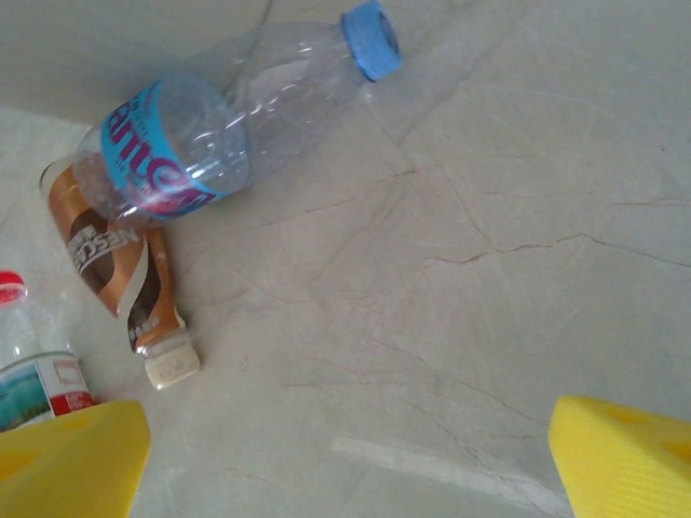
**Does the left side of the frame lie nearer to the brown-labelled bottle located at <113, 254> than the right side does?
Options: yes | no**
yes

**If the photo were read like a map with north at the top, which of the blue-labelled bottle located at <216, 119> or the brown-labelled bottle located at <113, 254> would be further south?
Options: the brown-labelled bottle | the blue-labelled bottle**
the brown-labelled bottle

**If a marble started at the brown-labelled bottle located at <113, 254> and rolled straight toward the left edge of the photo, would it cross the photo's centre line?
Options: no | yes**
no

